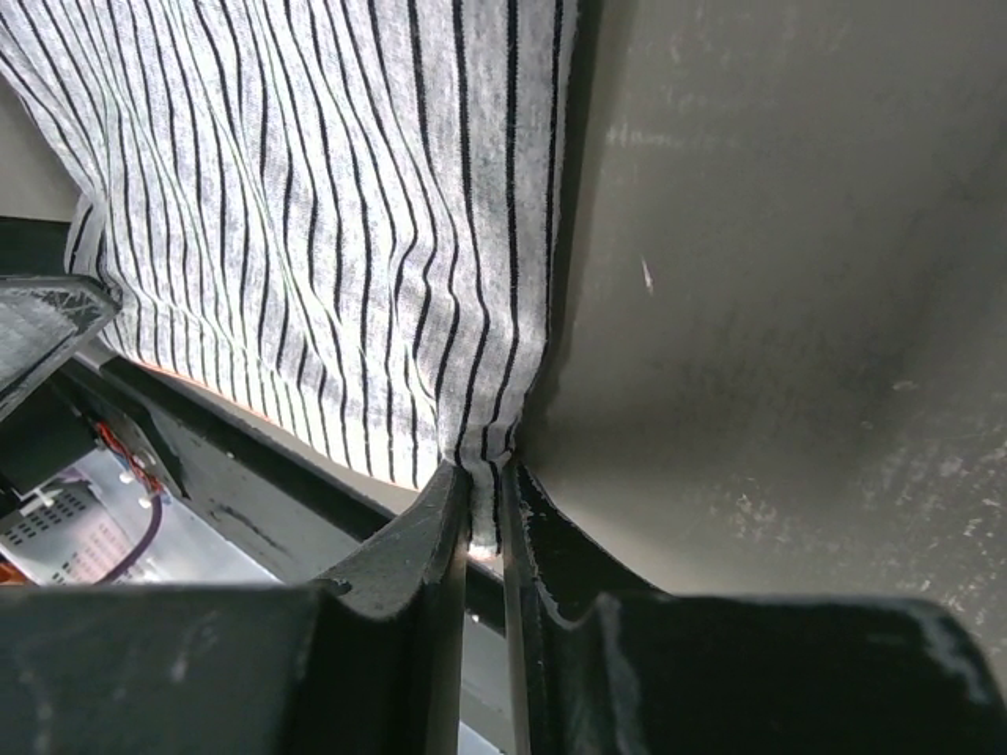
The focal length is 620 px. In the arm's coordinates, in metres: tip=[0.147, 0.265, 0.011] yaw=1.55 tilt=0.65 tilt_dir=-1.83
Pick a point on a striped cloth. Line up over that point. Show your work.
Striped cloth: at (317, 180)
Spot straight below the gripper: (495, 458)
Error right in the picture ~ -0.036 m
Error up in the picture ~ 0.064 m
Picture right, in the arm's axes = (cos(yaw), sin(yaw)) = (cos(1.55), sin(1.55)) = (0.021, 1.000)
Picture up, in the arm's axes = (-sin(yaw), cos(yaw)) = (-1.000, 0.021)
Move = error right * picture right + error up * picture up = -0.036 * (0.021, 1.000) + 0.064 * (-1.000, 0.021) = (-0.065, -0.035) m
Goal = tip + move = (0.147, 0.265) + (-0.065, -0.035) = (0.082, 0.230) m
Distance to move = sqrt((-0.065)**2 + (-0.035)**2) = 0.074 m
Lined up before the move (within 0.02 m)? 0.074 >= 0.02, so no
